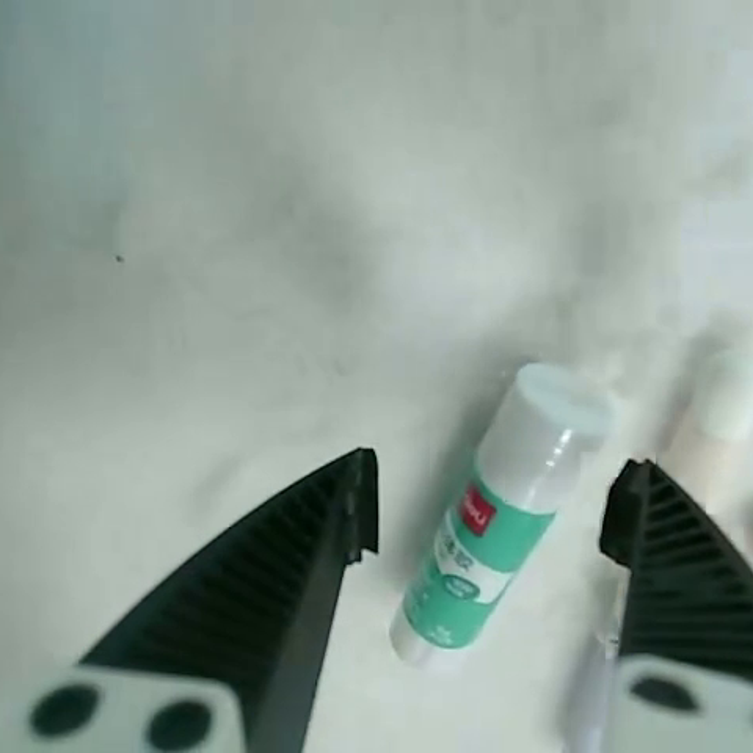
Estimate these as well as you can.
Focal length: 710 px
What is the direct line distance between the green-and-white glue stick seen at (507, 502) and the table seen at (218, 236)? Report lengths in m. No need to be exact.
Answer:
0.08
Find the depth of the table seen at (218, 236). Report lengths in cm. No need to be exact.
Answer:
14
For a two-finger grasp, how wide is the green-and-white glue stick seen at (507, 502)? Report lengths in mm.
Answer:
19
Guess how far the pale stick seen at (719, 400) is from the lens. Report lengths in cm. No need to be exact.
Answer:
15
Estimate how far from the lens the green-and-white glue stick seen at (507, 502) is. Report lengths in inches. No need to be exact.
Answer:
6
